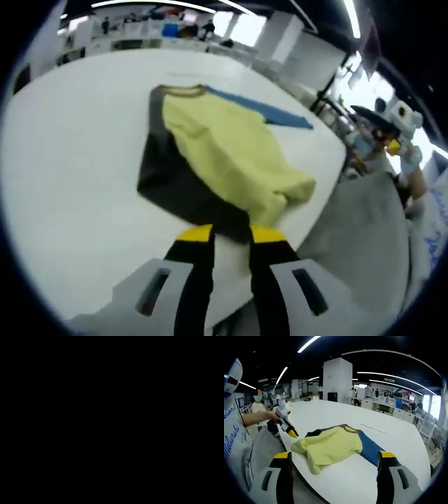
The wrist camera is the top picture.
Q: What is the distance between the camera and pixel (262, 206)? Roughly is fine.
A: About 15 cm
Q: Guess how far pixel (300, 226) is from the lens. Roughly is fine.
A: About 21 cm
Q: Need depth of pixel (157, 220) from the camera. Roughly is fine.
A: About 14 cm
